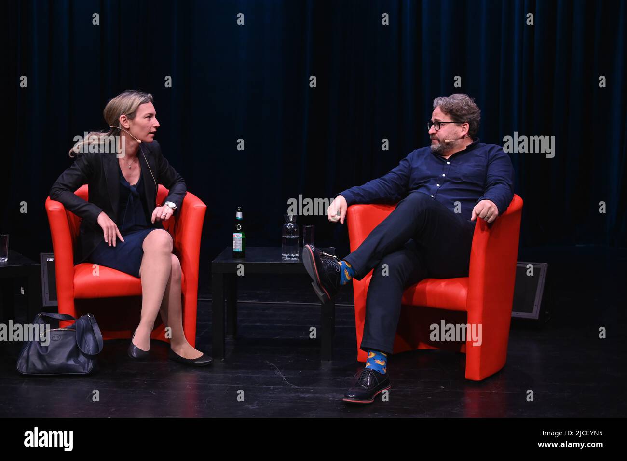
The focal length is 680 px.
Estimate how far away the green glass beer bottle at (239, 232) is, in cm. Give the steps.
Endpoints: (239, 206), (239, 258)
Physical size ≈ 21.2 cm
Apparent size = 258 - 206 = 52 px
Distance from the camera = focal length * physical size / apparent size = 680 * 21.2 / 52 = 277.2 cm
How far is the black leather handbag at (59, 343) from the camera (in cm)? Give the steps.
Endpoints: (22, 346), (103, 346)
Physical size ≈ 30.3 cm
Apparent size = 103 - 22 = 81 px
Distance from the camera = focal length * physical size / apparent size = 680 * 30.3 / 81 = 254.4 cm
